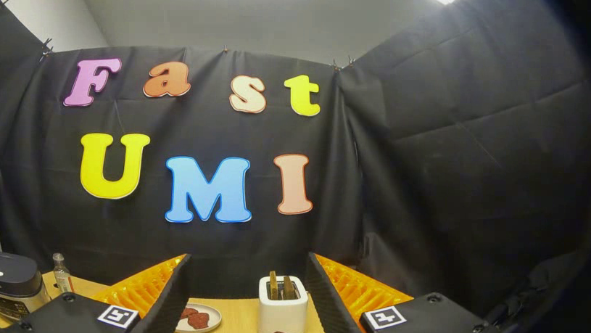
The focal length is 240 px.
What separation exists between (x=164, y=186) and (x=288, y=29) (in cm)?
264.0

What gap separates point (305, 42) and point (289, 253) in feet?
9.447

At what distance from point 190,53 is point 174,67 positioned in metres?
0.158

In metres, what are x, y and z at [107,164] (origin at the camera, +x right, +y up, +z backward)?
(-0.783, 0.004, -0.751)

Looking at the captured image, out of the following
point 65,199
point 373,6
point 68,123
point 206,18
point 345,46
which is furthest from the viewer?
point 345,46

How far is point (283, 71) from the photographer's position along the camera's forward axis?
1276 mm

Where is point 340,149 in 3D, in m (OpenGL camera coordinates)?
(0.236, 0.100, -1.201)

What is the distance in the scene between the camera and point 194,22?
2.180 m

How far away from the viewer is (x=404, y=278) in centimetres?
78.9

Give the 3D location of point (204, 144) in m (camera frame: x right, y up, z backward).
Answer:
(-0.399, 0.112, -0.967)

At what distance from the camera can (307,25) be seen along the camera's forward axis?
2369 mm

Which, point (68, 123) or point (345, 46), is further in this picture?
point (345, 46)

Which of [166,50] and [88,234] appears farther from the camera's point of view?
[166,50]

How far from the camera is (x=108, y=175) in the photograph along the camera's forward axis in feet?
2.437

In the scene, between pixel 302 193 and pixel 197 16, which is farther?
pixel 197 16

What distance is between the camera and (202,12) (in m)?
2.037

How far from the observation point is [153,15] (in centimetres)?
189.9

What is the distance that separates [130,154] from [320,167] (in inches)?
35.02

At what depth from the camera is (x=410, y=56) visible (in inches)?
35.12

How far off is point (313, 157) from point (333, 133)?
0.195 metres

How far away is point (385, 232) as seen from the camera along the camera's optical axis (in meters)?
0.959

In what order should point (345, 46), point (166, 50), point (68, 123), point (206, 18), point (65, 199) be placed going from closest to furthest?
point (65, 199) → point (68, 123) → point (166, 50) → point (206, 18) → point (345, 46)

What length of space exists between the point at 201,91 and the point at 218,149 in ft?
1.193
